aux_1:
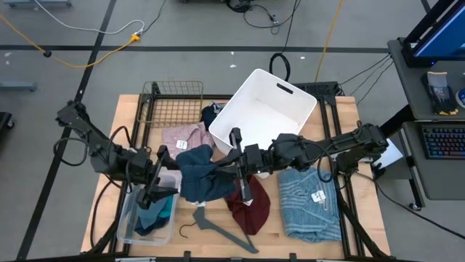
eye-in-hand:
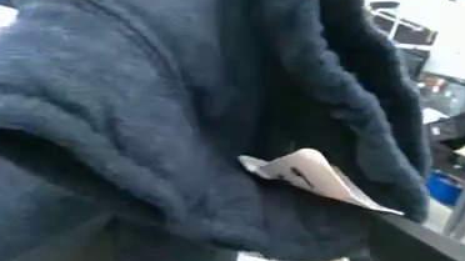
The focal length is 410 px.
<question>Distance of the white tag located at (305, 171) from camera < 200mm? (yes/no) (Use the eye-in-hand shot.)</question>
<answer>Yes.</answer>
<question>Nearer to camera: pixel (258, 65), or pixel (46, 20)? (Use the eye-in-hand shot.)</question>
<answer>Pixel (46, 20).</answer>
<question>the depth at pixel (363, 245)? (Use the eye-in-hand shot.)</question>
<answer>Around 111mm.</answer>
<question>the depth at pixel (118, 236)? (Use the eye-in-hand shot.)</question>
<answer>Around 102mm.</answer>
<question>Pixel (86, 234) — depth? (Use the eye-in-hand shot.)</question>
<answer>Around 87mm.</answer>
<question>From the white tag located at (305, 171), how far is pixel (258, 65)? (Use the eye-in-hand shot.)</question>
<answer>Around 33mm.</answer>
